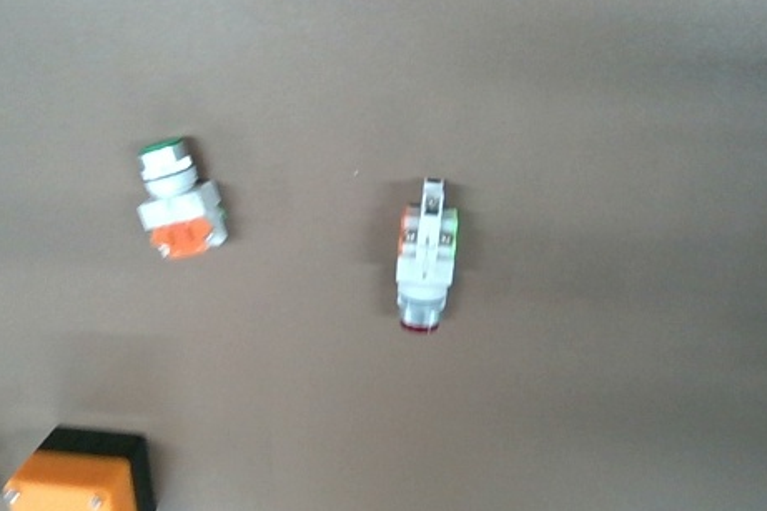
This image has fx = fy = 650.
- true width of the red button near (425, 253) (centimetres): 3.0
- the red button near (425, 253) depth from viewpoint (centimetres): 34.2
- the red button near (425, 253) max extent (centimetres): 8.5
